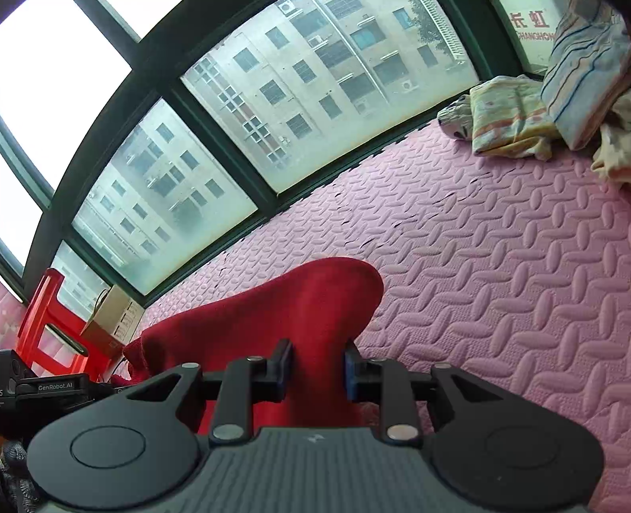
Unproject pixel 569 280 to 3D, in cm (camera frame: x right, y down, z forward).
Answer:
(19.1, 1.4, 16.1)

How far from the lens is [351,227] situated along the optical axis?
0.421 metres

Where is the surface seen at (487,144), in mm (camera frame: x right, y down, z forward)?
(219, -146, 313)

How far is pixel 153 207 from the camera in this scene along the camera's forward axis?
730 millimetres

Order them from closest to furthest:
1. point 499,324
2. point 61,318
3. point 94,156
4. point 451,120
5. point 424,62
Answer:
point 499,324 < point 451,120 < point 424,62 < point 94,156 < point 61,318

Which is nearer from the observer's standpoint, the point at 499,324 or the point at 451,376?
the point at 451,376

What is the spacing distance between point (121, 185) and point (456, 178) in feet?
2.630

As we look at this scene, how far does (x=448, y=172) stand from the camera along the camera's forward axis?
1.210 feet

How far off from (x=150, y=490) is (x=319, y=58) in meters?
0.669

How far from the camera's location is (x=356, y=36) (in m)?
0.489

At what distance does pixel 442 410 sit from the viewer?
66 millimetres

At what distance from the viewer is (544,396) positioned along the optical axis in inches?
4.87

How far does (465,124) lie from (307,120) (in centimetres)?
34.7

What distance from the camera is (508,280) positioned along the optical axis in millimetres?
201

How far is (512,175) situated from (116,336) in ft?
3.318

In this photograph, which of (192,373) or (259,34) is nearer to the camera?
(192,373)

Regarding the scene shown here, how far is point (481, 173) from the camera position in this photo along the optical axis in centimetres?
32.0

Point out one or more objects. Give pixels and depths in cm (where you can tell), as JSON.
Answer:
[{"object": "pink foam mat", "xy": [495, 277], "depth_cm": 21.2}, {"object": "cardboard box", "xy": [112, 317], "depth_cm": 75.3}, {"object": "red plastic stool", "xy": [45, 317]}]
